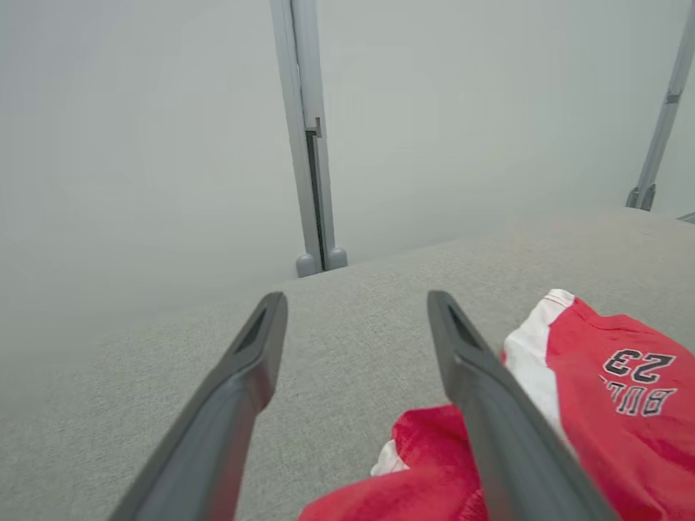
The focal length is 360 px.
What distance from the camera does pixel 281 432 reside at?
0.230 meters

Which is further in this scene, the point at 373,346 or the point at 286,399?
the point at 373,346

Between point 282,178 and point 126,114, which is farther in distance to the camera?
point 282,178

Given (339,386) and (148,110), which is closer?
(339,386)

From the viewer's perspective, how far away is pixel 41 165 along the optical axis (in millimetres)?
542

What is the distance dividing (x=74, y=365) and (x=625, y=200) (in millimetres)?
1364

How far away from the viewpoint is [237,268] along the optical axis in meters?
0.724

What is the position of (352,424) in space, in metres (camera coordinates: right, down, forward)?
(0.003, 0.108, 0.230)

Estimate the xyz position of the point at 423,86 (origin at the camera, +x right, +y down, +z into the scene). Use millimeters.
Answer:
(149, -339, 690)

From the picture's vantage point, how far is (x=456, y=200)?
0.834 m

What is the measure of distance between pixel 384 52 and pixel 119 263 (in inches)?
23.69

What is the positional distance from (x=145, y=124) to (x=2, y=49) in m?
0.185

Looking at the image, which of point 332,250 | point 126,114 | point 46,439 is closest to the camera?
point 46,439

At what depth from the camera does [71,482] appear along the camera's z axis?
213 mm

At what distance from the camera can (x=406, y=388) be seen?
251 millimetres

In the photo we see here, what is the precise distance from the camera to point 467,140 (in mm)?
774

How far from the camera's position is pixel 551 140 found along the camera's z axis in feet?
2.788

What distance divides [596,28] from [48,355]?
112.3 centimetres

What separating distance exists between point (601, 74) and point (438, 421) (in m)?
0.992

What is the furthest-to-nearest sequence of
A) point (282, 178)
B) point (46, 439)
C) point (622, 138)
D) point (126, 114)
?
1. point (622, 138)
2. point (282, 178)
3. point (126, 114)
4. point (46, 439)

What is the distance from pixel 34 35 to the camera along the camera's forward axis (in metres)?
0.479

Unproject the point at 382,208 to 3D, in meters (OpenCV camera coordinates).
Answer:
(0.078, -0.114, 0.779)

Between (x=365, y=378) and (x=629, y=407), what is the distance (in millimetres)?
172
